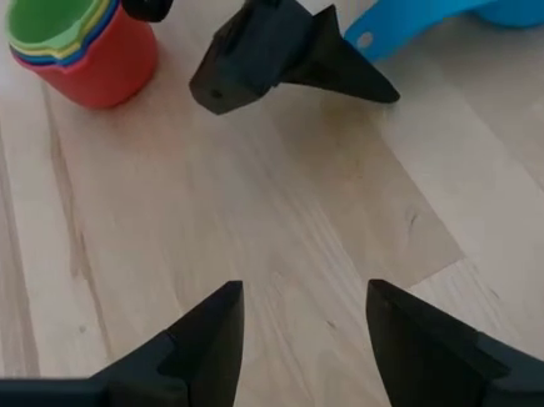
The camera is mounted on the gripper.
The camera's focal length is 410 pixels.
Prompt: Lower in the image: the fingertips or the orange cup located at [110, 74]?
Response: The fingertips are lower in the image.

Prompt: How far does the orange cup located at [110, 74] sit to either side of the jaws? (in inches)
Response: Best guess: 4.2 in left.

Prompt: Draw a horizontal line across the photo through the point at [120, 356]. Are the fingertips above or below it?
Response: The fingertips appear above the point at [120, 356] in the photo.

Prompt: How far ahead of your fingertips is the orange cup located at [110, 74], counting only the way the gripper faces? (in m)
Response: Something like 0.169 m.

